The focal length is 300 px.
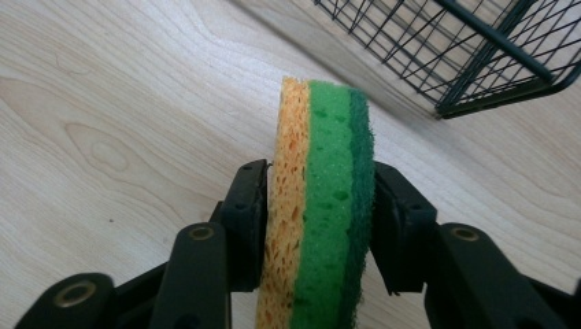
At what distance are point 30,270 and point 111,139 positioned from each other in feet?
0.309

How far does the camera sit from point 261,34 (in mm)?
175

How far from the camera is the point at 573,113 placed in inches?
6.76

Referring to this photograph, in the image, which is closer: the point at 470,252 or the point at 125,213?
the point at 470,252

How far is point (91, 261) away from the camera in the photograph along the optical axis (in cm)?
17.9

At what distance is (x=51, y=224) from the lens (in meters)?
0.179

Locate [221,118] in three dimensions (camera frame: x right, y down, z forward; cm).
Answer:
(-4.1, -2.7, 17.6)

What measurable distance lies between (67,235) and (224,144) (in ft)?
0.361

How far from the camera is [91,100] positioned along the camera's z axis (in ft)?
0.583

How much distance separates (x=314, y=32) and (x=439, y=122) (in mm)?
90

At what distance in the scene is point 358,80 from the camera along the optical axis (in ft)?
0.571

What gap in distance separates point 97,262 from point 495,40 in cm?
22.3

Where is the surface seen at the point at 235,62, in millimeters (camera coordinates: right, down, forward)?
(-32, -60, 175)

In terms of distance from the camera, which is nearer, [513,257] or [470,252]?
[470,252]

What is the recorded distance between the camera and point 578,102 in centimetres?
17.2

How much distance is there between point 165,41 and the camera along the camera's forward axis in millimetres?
176
